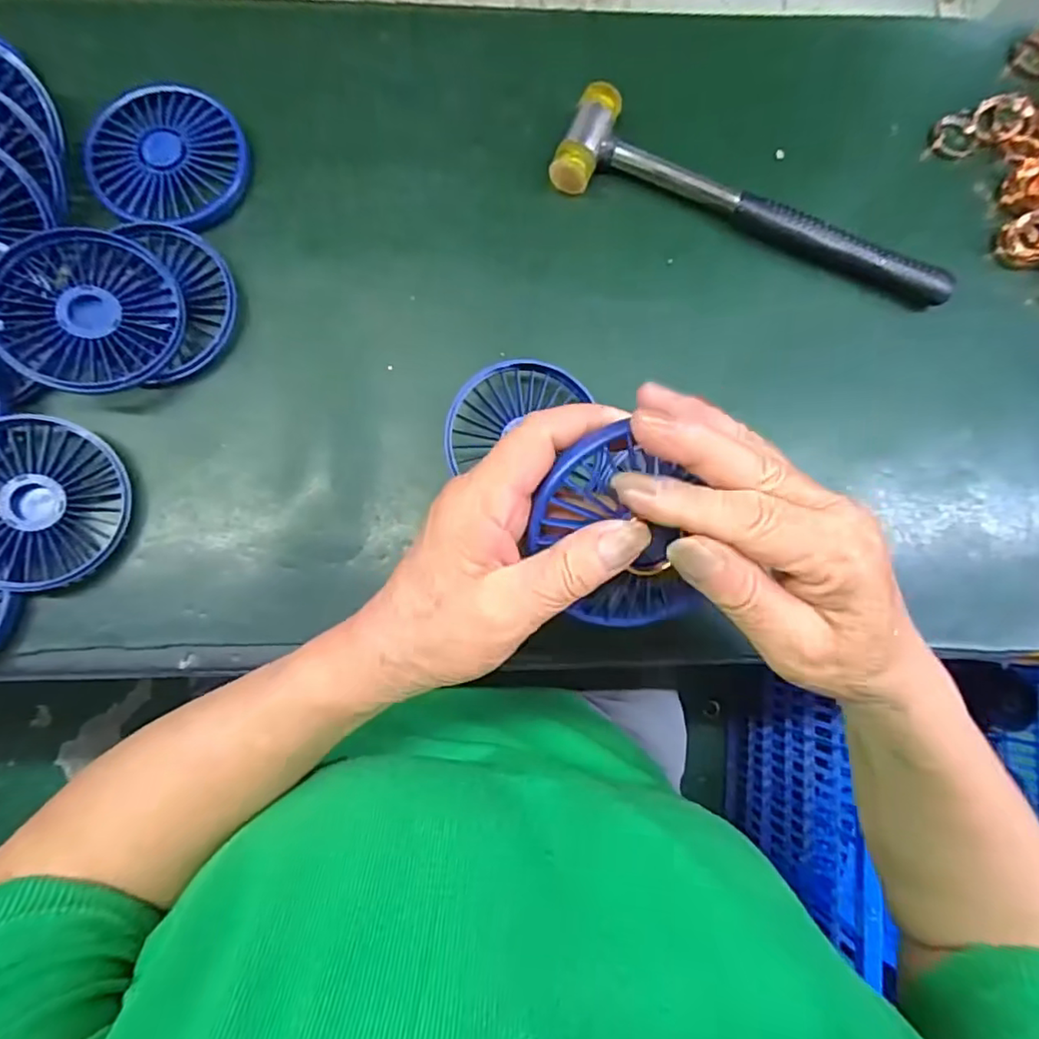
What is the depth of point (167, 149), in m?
0.344
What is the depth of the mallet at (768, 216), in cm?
36.2
